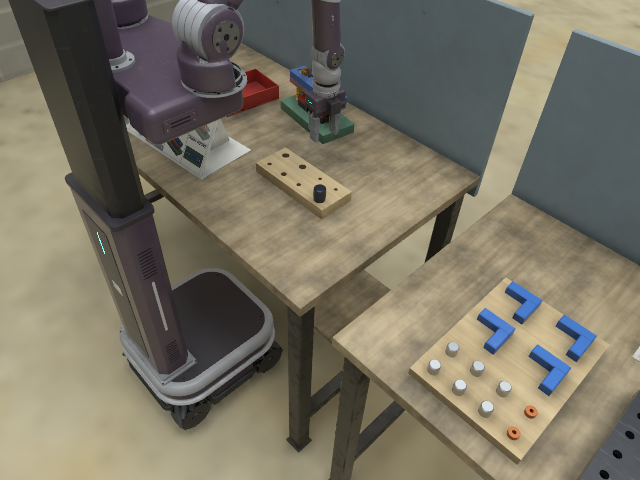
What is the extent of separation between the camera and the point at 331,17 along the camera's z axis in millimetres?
1171

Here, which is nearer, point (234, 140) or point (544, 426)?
point (544, 426)

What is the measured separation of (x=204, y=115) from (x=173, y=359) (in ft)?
2.792

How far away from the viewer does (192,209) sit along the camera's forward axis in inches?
54.77

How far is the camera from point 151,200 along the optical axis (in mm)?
2357

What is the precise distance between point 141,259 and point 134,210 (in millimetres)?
140

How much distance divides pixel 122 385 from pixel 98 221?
881 mm

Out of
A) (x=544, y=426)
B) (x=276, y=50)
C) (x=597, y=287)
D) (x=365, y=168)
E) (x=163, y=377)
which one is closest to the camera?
(x=544, y=426)

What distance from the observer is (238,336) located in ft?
5.832

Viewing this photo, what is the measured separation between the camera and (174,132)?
103.6 centimetres

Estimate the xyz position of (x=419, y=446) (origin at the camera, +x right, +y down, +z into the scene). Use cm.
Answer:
(33.3, 69.0, 178.8)

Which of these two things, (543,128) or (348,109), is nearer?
(543,128)

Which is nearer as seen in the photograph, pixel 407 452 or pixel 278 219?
pixel 278 219

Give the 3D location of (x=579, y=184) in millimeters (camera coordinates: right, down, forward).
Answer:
(639, -137, 1318)

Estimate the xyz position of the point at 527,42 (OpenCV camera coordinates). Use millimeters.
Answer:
(1547, -1473, 3990)

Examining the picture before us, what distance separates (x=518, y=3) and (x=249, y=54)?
342.7 cm

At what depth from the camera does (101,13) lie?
101.1 centimetres

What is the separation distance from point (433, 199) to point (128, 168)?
782 mm

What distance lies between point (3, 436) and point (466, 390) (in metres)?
1.558

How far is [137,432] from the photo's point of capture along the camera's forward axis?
1.788 metres

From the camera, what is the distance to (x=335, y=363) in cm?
200.1

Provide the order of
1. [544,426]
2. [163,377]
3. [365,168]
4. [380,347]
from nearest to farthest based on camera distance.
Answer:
[544,426], [380,347], [365,168], [163,377]

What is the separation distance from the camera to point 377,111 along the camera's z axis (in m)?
1.708
